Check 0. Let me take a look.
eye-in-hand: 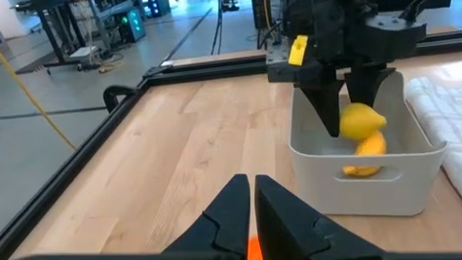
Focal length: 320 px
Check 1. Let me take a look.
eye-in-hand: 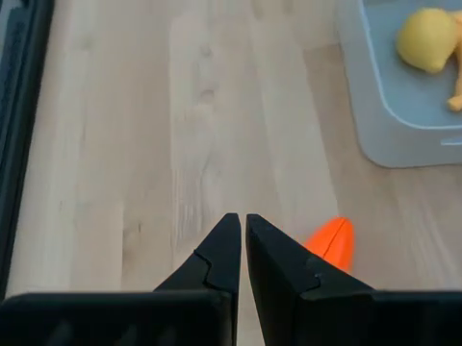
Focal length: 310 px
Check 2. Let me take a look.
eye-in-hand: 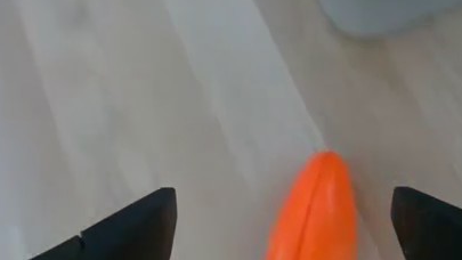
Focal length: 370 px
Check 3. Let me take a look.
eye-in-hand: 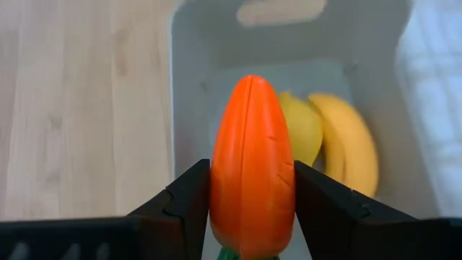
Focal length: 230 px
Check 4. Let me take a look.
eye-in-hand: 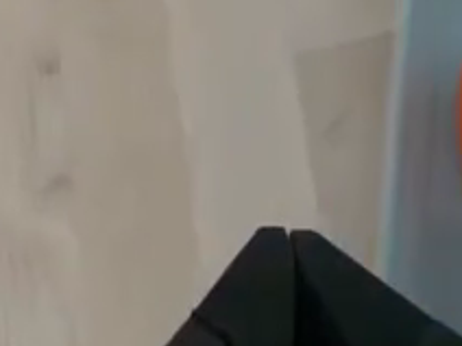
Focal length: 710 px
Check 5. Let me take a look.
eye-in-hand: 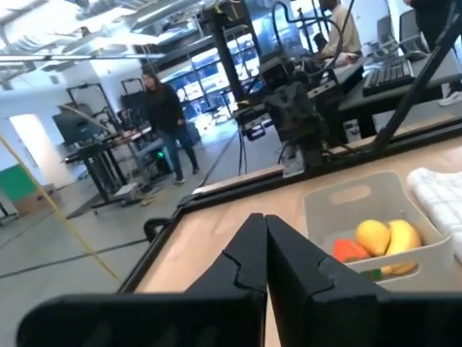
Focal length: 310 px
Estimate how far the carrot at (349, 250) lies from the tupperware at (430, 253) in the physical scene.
approx. 11.9 centimetres
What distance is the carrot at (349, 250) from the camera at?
approx. 39.0 centimetres
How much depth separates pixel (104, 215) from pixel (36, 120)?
approx. 105.1 centimetres
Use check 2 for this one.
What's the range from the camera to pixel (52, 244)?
approx. 22.7 centimetres
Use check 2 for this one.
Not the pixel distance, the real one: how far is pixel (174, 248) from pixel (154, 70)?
approx. 10.3 centimetres
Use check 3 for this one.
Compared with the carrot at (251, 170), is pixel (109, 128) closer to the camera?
no
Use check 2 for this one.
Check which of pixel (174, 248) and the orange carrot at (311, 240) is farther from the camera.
pixel (174, 248)
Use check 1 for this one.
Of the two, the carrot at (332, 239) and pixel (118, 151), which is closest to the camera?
the carrot at (332, 239)
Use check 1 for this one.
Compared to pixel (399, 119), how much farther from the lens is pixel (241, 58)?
approx. 13.2 centimetres
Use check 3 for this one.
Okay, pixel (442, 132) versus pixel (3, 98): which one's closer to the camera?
pixel (442, 132)
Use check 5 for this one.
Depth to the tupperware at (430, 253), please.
approx. 27.8 centimetres
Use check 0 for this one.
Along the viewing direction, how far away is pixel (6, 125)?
approx. 296.2 centimetres
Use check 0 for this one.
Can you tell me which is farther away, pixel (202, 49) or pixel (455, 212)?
pixel (202, 49)
